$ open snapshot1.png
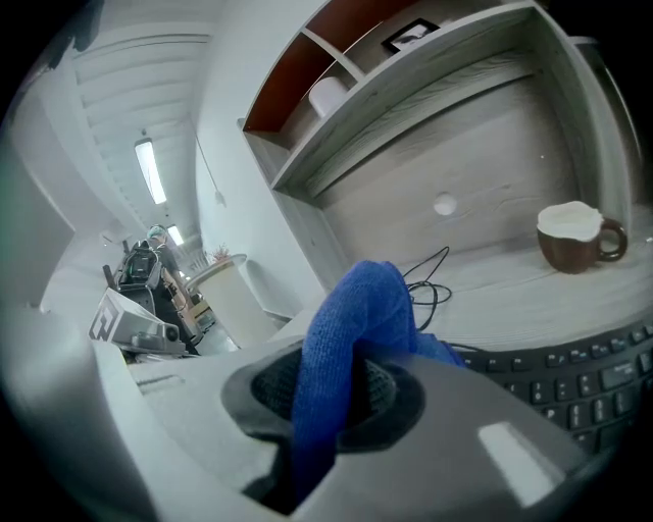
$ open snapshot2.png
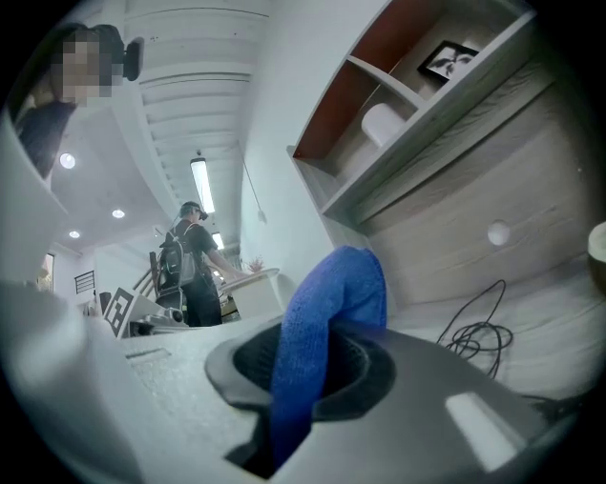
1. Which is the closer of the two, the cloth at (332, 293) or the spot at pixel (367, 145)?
The cloth at (332, 293).
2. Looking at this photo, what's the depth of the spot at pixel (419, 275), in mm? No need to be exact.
306 mm.
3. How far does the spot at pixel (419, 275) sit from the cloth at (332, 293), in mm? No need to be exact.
365 mm.
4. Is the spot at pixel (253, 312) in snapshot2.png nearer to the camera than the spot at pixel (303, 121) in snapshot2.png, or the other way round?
The spot at pixel (303, 121) in snapshot2.png.
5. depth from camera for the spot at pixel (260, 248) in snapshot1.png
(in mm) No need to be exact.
1050 mm.
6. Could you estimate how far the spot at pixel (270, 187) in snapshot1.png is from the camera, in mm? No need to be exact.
362 mm.
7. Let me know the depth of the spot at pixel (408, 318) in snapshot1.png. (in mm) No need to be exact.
103 mm.
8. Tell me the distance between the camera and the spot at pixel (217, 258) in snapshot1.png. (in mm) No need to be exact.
1318 mm.
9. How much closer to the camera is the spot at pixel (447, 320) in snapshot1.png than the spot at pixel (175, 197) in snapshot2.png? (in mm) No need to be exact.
1712 mm.
